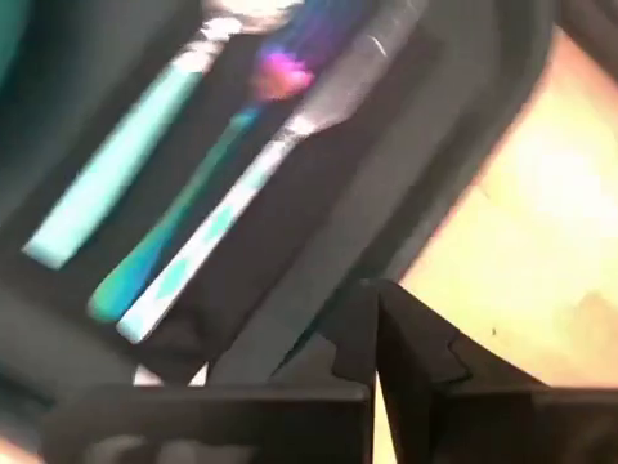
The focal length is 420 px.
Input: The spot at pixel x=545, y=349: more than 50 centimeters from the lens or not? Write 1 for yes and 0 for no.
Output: 0
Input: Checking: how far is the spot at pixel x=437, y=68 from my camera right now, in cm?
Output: From the viewpoint of this photo, the spot at pixel x=437, y=68 is 19.6 centimeters away.
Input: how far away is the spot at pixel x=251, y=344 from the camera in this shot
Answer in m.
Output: From the viewpoint of this photo, the spot at pixel x=251, y=344 is 0.202 meters away.
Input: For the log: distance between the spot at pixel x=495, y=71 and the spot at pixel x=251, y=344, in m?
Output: The vector from the spot at pixel x=495, y=71 to the spot at pixel x=251, y=344 has a length of 0.172 meters.
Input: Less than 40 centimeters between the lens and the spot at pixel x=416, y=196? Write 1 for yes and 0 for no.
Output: 1
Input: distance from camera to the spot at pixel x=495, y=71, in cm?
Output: The z-distance from the camera to the spot at pixel x=495, y=71 is 18.9 centimeters.
